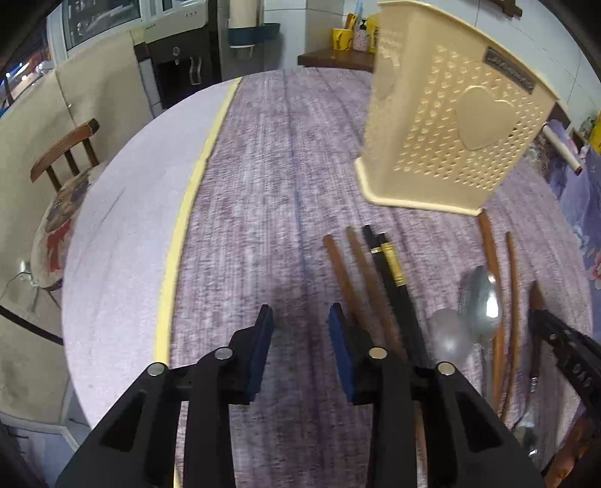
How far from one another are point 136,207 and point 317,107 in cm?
25.5

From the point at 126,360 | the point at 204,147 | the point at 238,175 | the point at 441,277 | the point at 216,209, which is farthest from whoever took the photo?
the point at 204,147

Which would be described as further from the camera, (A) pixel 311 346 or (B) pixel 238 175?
(B) pixel 238 175

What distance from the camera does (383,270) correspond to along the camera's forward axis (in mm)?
140

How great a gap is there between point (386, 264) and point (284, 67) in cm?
85.0

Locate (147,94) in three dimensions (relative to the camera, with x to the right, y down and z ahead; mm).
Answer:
(-571, -585, 561)

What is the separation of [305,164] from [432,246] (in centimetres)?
12.9

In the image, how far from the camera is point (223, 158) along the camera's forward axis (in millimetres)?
201

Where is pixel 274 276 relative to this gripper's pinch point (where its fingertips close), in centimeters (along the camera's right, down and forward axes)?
(-1.6, -2.0, 1.1)

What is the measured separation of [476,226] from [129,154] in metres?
0.403

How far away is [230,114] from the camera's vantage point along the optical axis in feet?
0.842

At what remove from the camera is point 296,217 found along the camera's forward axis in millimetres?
166

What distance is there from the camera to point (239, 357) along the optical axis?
75mm

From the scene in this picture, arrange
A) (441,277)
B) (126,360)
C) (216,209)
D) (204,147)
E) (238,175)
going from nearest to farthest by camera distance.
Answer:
(126,360)
(441,277)
(216,209)
(238,175)
(204,147)

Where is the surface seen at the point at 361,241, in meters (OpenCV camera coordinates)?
(0.041, -0.007, 0.156)

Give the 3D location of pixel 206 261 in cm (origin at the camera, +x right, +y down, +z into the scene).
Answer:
(-6.3, 0.7, 14.4)

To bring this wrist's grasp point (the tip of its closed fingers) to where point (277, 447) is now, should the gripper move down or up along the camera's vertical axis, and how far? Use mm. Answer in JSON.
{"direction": "down", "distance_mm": 68}

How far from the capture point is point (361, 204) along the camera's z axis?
17.6cm

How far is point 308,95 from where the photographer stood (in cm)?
29.4

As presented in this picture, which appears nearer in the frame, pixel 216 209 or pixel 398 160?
pixel 398 160

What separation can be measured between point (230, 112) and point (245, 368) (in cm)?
30.7

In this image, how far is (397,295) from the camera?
0.434 feet

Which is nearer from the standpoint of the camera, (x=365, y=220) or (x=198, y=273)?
(x=198, y=273)

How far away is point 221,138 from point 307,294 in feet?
0.646

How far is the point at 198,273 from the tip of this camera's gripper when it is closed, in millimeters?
71

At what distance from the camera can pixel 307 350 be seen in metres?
0.118

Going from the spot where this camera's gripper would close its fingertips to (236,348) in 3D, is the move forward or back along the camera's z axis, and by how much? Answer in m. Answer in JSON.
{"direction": "back", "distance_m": 0.051}
